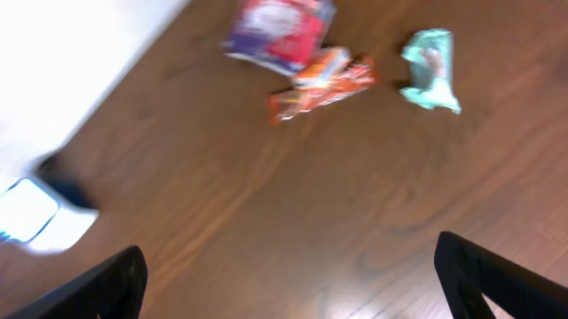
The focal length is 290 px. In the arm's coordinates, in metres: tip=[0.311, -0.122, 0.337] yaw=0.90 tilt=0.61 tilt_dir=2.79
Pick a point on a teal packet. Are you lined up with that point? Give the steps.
Teal packet: pixel (429, 50)
Where the gripper would land if lowered vertically: (333, 215)
Error right in the image ≈ 0.144 m
Error up in the image ≈ 0.239 m
Image right, in the arm's axes = (cos(yaw), sin(yaw)) = (cos(0.90), sin(0.90)) = (0.622, 0.783)
Image up, in the arm's axes = (-sin(yaw), cos(yaw)) = (-0.783, 0.622)
Move = error right × image right + error up × image up = 0.144 × (0.622, 0.783) + 0.239 × (-0.783, 0.622) = (-0.098, 0.261) m
New position = tip + move = (0.311, -0.122) + (-0.098, 0.261) = (0.213, 0.139) m
Length of the move = √((-0.098)² + 0.261²) = 0.279 m
Lined up (within 0.02 m)? 0.279 ≥ 0.02, so no
